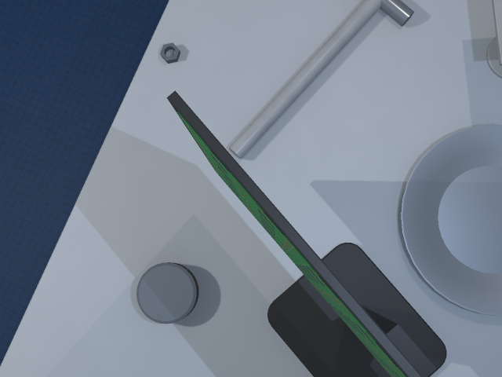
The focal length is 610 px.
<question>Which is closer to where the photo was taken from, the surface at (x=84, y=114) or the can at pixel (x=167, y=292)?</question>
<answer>The can at pixel (x=167, y=292)</answer>
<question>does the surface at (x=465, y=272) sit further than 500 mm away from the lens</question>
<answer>Yes</answer>
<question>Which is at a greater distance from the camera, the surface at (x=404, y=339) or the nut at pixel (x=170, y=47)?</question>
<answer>The nut at pixel (x=170, y=47)</answer>
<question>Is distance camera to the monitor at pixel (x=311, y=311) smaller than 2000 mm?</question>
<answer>Yes</answer>
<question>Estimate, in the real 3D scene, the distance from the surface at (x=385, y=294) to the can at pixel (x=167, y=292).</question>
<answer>308 mm</answer>
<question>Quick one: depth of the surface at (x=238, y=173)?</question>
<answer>424 mm</answer>
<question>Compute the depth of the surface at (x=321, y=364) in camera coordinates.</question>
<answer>853 mm</answer>
